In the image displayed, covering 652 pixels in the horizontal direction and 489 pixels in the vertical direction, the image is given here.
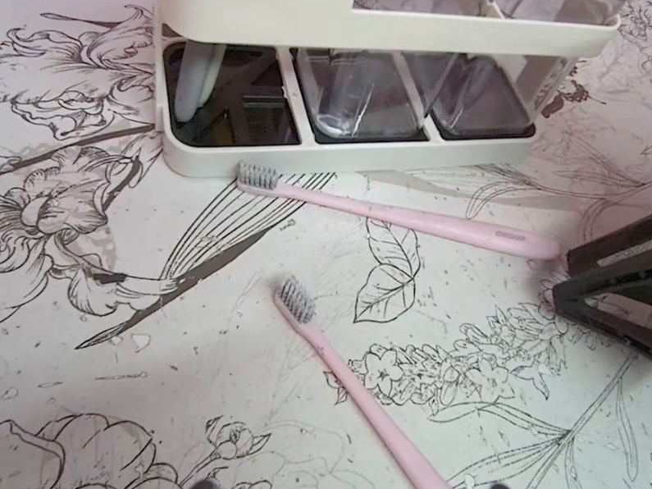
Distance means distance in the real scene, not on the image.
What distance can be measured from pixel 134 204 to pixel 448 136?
0.569 feet

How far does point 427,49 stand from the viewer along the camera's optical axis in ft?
0.795

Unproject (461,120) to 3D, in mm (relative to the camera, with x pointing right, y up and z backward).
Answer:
(80, 70, -319)

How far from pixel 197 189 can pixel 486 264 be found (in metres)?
0.155

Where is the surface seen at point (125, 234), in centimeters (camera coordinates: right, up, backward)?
(-9.0, 0.5, -25.7)

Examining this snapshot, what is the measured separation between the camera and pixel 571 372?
270mm

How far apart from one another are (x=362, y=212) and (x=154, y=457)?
14.5 centimetres

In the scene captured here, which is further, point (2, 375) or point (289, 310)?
point (289, 310)

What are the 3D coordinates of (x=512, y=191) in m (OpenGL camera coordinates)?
(0.113, 0.031, -0.327)

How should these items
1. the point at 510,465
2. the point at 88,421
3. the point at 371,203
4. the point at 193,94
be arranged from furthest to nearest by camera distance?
1. the point at 371,203
2. the point at 193,94
3. the point at 510,465
4. the point at 88,421

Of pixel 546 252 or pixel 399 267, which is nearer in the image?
pixel 399 267

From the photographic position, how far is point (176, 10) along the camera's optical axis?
225mm

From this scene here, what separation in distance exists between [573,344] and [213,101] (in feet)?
0.725

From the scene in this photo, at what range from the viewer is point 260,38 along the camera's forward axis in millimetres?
232

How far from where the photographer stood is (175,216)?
268mm

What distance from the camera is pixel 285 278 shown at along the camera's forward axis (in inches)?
10.37

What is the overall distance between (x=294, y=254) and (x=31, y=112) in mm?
147

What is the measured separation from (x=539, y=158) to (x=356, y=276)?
161 millimetres

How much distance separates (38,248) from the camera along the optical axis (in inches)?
9.63

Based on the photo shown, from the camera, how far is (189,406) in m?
0.225

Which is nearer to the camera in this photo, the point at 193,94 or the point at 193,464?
the point at 193,464

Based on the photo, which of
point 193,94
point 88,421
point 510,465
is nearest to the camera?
point 88,421

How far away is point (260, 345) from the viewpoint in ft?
0.799
